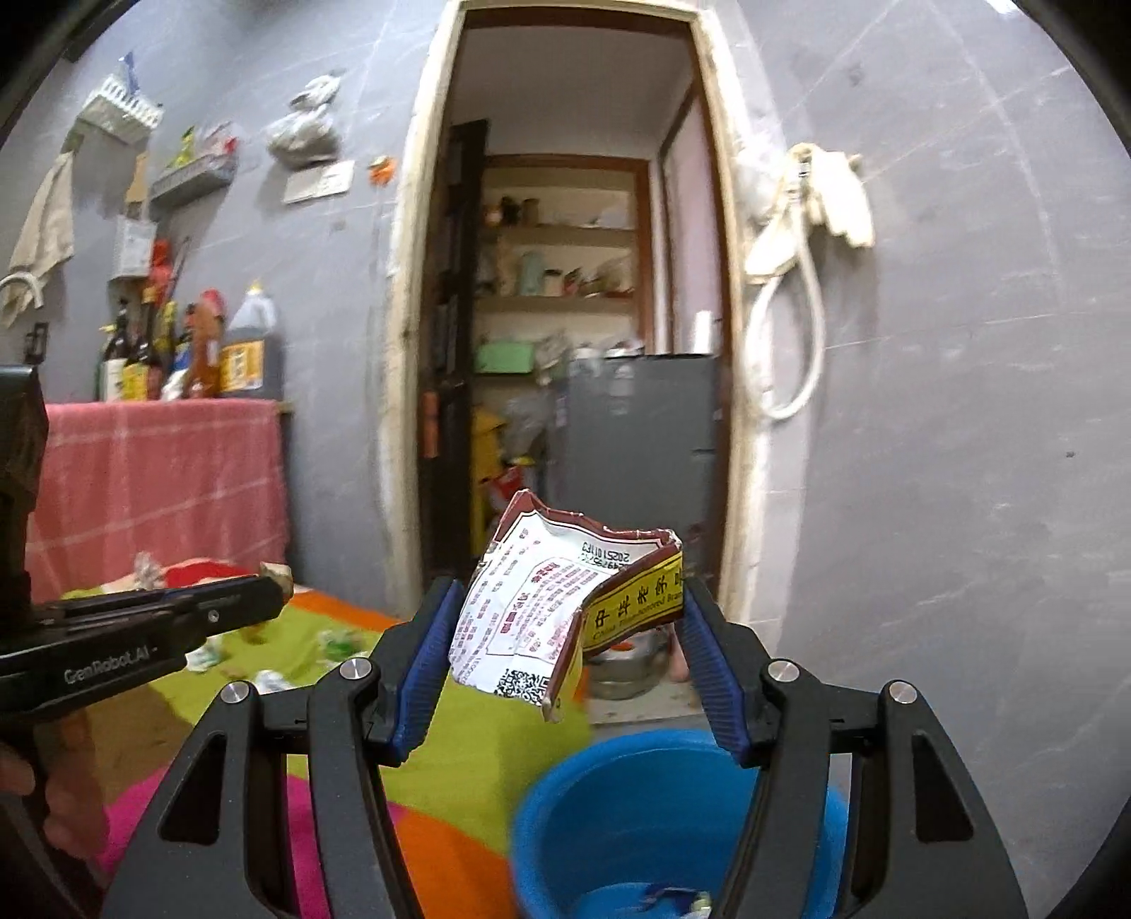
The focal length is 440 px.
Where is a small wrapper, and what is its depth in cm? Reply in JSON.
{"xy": [563, 585], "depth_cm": 10.1}
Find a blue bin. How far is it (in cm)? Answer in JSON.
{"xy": [645, 809], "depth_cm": 33.9}
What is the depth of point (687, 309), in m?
1.66
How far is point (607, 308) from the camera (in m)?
2.07
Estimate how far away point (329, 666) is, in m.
0.33
